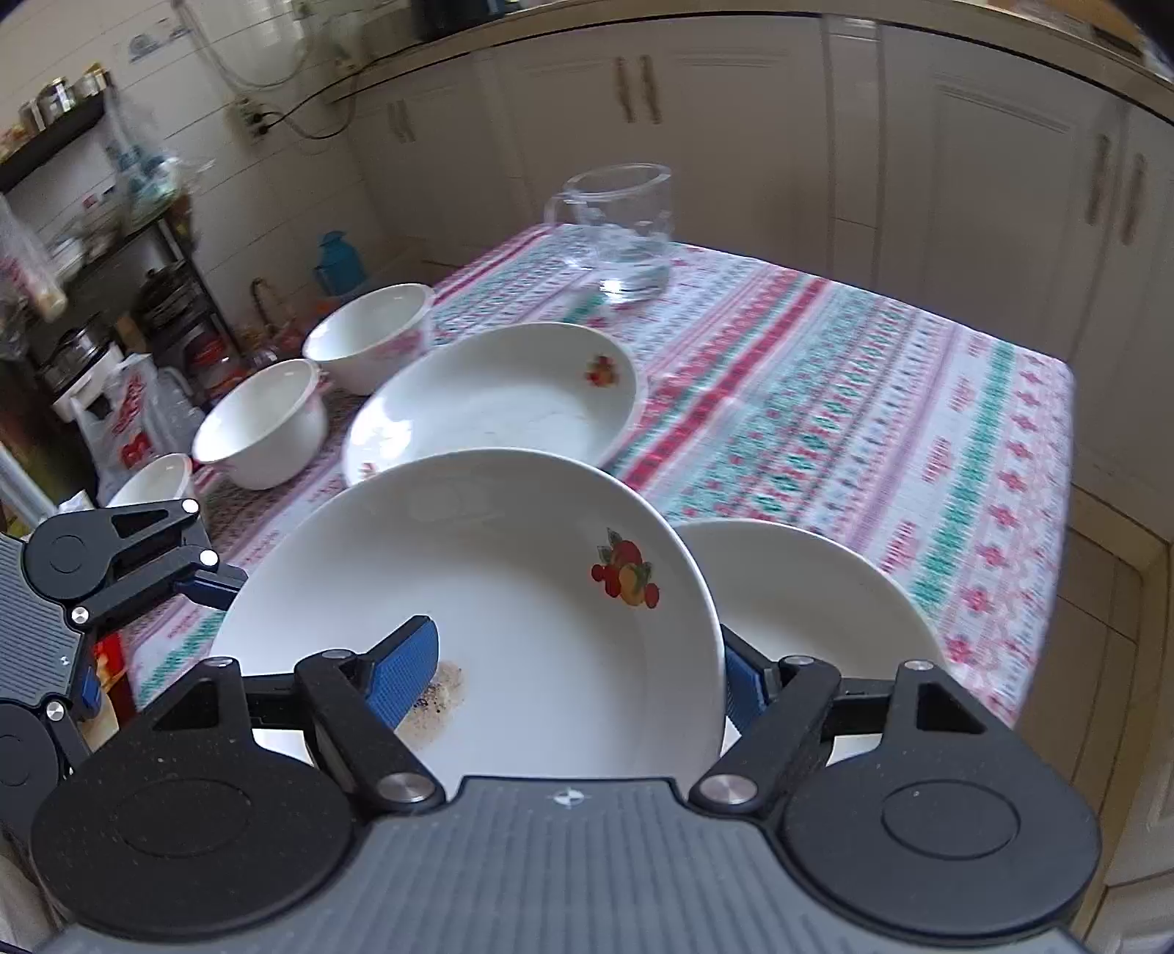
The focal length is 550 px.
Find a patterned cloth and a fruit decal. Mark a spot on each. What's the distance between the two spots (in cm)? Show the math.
Patterned cloth: pixel (841, 412), depth ≈ 28.7 cm
Fruit decal: pixel (625, 577), depth ≈ 14.9 cm
Difference across the image ≈ 16.1 cm
Depth difference = 28.7 − 14.9 = 13.8 cm
Straight-line distance = √(difference across the image² + depth difference²) = √(16.1² + 13.8²) = 21.2 cm
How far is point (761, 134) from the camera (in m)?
0.709
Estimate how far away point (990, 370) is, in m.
0.282
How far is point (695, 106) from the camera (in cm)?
74.2
